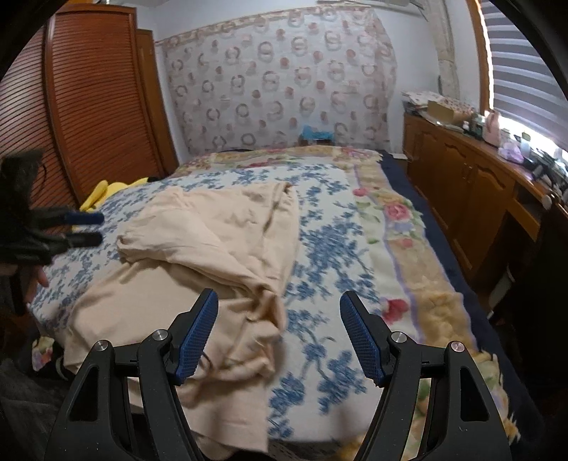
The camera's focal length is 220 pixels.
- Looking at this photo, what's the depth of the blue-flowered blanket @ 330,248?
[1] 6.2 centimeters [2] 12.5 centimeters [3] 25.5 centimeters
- [3]
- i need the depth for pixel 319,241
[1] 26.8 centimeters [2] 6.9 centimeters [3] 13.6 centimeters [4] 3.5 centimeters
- [1]
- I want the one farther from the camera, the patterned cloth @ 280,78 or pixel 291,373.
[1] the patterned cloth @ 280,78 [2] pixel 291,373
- [1]
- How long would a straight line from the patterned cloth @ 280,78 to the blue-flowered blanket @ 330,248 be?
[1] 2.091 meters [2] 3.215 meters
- [1]
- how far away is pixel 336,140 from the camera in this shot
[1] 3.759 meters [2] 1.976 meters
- [2]
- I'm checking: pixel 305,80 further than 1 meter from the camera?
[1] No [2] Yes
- [2]
